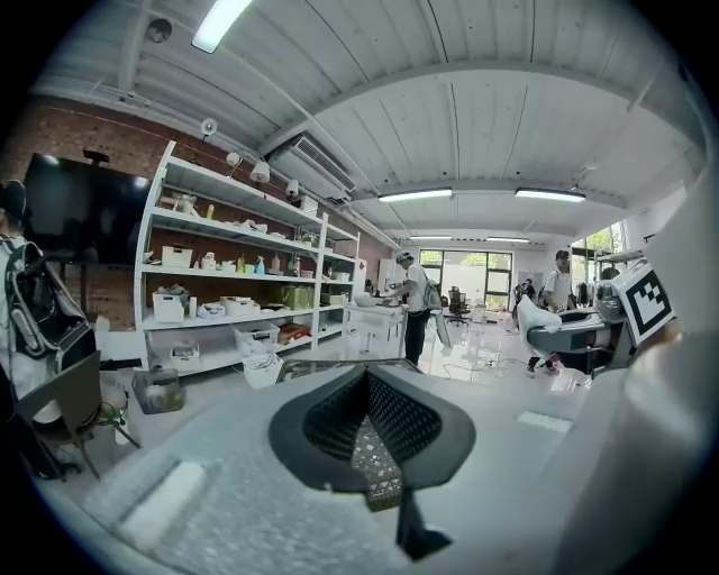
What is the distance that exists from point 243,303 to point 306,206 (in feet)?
4.715

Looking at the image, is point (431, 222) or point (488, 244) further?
point (488, 244)

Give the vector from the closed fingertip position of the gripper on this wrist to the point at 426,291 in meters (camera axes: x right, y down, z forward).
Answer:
(0.722, 0.029, 1.717)

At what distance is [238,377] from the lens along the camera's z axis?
131.7cm

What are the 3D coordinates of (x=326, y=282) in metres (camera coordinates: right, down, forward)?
(-0.521, -0.025, 2.508)

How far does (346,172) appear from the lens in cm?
257.2

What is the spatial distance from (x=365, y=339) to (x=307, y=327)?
1095 mm

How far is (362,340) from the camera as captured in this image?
2.896 m

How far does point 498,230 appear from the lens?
137.82 inches

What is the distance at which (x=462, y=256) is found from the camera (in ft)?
17.410

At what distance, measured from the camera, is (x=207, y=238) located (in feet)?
4.882

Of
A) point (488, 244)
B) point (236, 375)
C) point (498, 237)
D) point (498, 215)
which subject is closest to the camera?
point (236, 375)

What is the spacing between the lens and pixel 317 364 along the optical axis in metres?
0.728

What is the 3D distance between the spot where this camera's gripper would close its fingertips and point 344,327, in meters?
1.836

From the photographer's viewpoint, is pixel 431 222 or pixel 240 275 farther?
pixel 431 222

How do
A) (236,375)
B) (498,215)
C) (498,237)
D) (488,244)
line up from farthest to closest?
1. (488,244)
2. (498,237)
3. (498,215)
4. (236,375)

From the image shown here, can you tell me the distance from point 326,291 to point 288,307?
1.356 metres

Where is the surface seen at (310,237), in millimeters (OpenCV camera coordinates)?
(-674, -624, 2172)

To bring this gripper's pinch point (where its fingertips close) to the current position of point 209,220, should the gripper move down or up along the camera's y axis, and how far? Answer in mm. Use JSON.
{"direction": "up", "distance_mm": 580}

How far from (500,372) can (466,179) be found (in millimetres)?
2930

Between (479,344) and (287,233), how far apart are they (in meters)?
4.060

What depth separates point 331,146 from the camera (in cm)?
196.2

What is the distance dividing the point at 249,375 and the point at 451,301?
513.1 centimetres

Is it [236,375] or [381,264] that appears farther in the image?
[381,264]

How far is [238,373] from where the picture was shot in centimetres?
138.2

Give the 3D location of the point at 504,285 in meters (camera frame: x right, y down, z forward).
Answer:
(4.881, 0.060, 4.748)

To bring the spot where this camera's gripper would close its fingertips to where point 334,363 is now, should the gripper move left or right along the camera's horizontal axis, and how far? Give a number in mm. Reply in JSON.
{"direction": "left", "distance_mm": 136}
